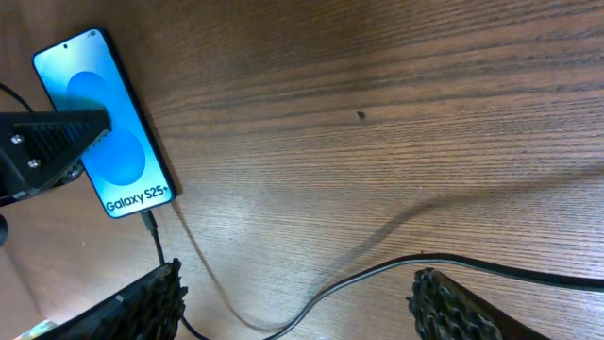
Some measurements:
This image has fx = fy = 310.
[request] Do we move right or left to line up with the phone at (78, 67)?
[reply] Left.
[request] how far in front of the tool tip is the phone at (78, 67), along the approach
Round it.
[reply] 20 centimeters.
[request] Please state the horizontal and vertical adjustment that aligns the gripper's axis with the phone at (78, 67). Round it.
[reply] 19 centimeters to the left and 4 centimeters up.
